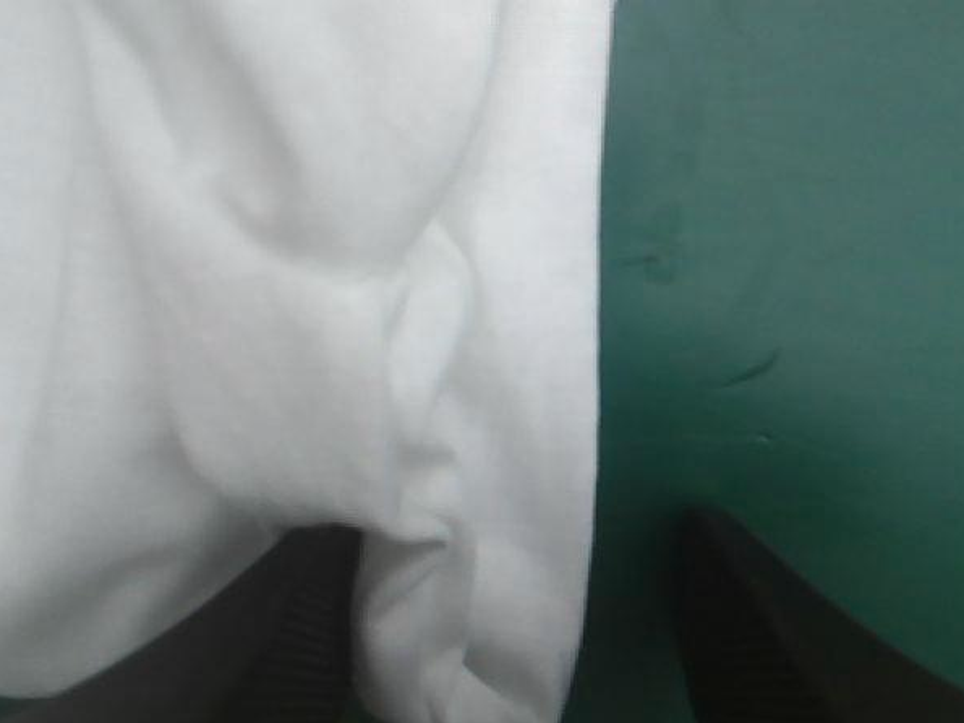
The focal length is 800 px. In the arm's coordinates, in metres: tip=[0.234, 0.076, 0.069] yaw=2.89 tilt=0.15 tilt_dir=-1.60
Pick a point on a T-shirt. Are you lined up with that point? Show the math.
T-shirt: at (240, 292)
Spot straight below the gripper: (520, 562)
Offset right in the picture: about -0.036 m
Offset up in the picture: about 0.042 m
Picture right, in the arm's axes = (cos(yaw), sin(yaw)) = (cos(2.89), sin(2.89)) = (-0.969, 0.249)
Picture up, in the arm's axes = (-sin(yaw), cos(yaw)) = (-0.249, -0.969)
Move = offset right * picture right + offset up * picture up = -0.036 * (-0.969, 0.249) + 0.042 * (-0.249, -0.969) = (0.024, -0.050) m
Target = tip + move = (0.234, 0.076) + (0.024, -0.050) = (0.258, 0.026) m
Length of the move = sqrt(0.024^2 + (-0.050)^2) = 0.055 m
Lined up (within 0.02 m)? 0.055 >= 0.02, so no
